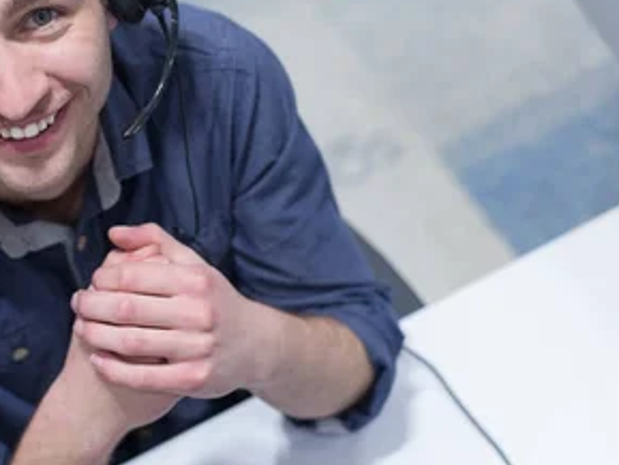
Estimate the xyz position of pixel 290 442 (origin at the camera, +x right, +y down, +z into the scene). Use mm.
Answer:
(-16, 169, 1282)

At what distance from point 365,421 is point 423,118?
3.78ft

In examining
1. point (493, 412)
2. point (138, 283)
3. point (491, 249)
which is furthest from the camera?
point (491, 249)

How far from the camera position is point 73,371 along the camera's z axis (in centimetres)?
114

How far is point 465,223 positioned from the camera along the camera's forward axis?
89.3 inches

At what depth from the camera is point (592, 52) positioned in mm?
2393

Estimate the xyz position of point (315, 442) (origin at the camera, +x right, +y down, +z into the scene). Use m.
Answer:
(0.00, 0.17, 1.28)

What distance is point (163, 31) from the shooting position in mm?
1226

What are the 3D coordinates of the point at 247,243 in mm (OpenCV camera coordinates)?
(-51, 9, 1297)

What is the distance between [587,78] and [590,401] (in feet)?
3.85

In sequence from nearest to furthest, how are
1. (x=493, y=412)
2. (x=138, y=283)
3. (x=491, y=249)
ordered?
(x=138, y=283) < (x=493, y=412) < (x=491, y=249)

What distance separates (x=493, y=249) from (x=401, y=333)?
0.95m

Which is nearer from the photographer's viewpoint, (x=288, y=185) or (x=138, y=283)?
(x=138, y=283)

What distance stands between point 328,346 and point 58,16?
0.34 metres

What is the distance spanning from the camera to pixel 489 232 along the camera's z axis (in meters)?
2.26

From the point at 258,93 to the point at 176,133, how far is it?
0.07m

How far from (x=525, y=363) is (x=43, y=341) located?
392mm

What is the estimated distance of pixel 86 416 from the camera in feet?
3.74

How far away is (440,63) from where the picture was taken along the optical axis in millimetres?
2424

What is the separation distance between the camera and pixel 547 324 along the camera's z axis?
4.34ft

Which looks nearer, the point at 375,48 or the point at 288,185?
the point at 288,185

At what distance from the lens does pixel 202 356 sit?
1109 mm

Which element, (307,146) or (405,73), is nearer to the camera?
(307,146)
